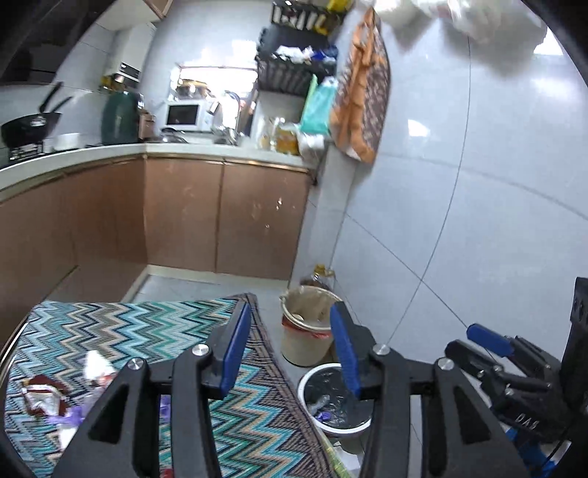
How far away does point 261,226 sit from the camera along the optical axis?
3.963 ft

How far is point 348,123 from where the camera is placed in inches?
31.35

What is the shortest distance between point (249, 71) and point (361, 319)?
1847 millimetres

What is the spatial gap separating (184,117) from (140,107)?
45.0 cm

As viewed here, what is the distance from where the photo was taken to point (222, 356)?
74 millimetres

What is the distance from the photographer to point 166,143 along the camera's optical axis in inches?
36.98

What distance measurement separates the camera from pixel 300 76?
39.47 inches

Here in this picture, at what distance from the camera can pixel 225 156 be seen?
3.358ft

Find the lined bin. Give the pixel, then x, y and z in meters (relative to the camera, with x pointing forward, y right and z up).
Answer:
(333, 401), at (0.625, 0.144, -0.520)

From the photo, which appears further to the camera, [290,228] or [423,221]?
[290,228]

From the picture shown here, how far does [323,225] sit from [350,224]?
135mm

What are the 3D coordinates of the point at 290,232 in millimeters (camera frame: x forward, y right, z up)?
(1249, -3, 80)

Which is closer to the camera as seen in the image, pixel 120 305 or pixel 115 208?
pixel 120 305

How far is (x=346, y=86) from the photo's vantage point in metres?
0.712

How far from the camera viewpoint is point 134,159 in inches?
32.94

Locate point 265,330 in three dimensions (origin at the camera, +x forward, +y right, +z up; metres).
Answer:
(0.450, -0.052, -0.175)

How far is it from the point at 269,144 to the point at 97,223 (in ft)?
3.948

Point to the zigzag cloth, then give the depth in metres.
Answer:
[147, 324], 0.379 metres

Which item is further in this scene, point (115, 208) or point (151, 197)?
point (151, 197)
